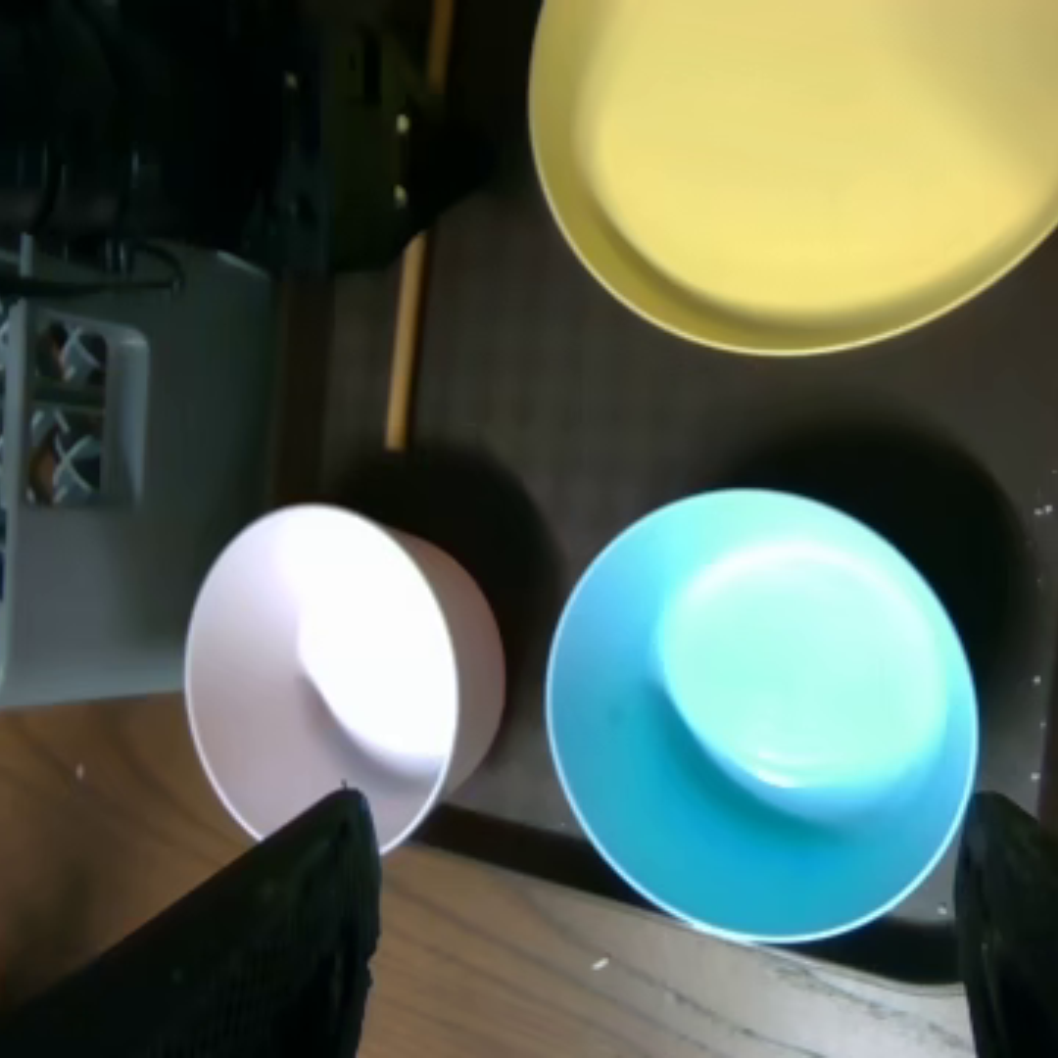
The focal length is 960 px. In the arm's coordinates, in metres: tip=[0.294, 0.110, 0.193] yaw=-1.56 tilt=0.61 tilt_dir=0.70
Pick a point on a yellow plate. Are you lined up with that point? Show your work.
Yellow plate: pixel (818, 160)
Spot straight below the gripper: (934, 669)
Gap right in the picture ≈ -0.033 m
Gap up in the picture ≈ 0.151 m
Picture right, in the arm's axes = (cos(yaw), sin(yaw)) = (cos(-1.56), sin(-1.56)) = (0.011, -1.000)
Picture up, in the arm's axes = (-sin(yaw), cos(yaw)) = (1.000, 0.011)
Move = gap right * picture right + gap up * picture up = -0.033 * (0.011, -1.000) + 0.151 * (1.000, 0.011) = (0.151, 0.035) m
New position = tip + move = (0.294, 0.110) + (0.151, 0.035) = (0.445, 0.145) m
Length of the move = sqrt(0.151^2 + 0.035^2) = 0.155 m
Lined up (within 0.02 m)? 0.155 >= 0.02, so no
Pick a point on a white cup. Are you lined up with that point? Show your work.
White cup: pixel (348, 665)
Spot straight below the gripper: (934, 669)
Gap right in the picture ≈ -0.217 m
Gap up in the picture ≈ -0.012 m
Picture right, in the arm's axes = (cos(yaw), sin(yaw)) = (cos(-1.56), sin(-1.56)) = (0.011, -1.000)
Picture up, in the arm's axes = (-sin(yaw), cos(yaw)) = (1.000, 0.011)
Move = gap right * picture right + gap up * picture up = -0.217 * (0.011, -1.000) + (-0.012) * (1.000, 0.011) = (-0.014, 0.217) m
New position = tip + move = (0.294, 0.110) + (-0.014, 0.217) = (0.280, 0.327) m
Length of the move = sqrt((-0.014)^2 + 0.217^2) = 0.217 m
Lined up (within 0.02 m)? 0.217 >= 0.02, so no
